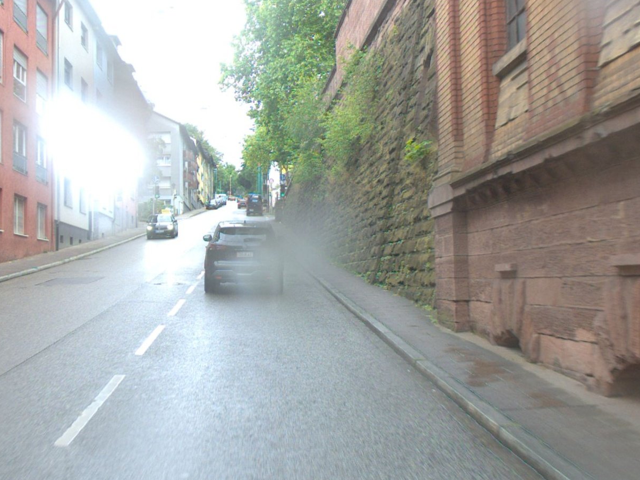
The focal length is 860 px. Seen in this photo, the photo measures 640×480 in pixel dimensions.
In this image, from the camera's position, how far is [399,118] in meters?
21.7

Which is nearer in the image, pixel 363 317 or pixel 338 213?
pixel 363 317

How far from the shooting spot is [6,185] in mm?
30433

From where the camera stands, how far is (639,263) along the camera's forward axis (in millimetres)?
7185

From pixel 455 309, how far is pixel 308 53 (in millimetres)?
47943

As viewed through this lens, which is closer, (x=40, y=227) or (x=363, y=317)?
(x=363, y=317)

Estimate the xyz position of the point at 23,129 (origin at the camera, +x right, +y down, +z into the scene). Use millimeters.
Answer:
(-11891, -4228, 33560)

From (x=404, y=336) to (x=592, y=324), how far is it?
13.5ft

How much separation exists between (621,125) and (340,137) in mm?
23181

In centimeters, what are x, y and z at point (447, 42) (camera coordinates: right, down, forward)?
(188, -278, 1283)

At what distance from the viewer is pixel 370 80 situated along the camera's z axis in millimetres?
26972

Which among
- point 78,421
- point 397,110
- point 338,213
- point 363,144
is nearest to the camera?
point 78,421

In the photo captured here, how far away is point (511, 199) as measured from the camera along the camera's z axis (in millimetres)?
10339

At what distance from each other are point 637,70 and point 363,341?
19.7 ft

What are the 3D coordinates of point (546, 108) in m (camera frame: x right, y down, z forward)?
(2.37, -1.32, 9.19)

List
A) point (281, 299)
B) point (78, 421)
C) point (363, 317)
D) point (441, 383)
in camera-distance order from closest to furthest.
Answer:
point (78, 421) < point (441, 383) < point (363, 317) < point (281, 299)

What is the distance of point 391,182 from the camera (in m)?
20.9

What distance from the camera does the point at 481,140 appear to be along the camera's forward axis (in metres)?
11.5

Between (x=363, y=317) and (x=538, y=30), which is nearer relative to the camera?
(x=538, y=30)

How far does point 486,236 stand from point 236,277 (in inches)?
329

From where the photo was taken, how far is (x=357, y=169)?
2918 cm

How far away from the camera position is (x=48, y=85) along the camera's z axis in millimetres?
37698

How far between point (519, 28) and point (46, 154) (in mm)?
30238
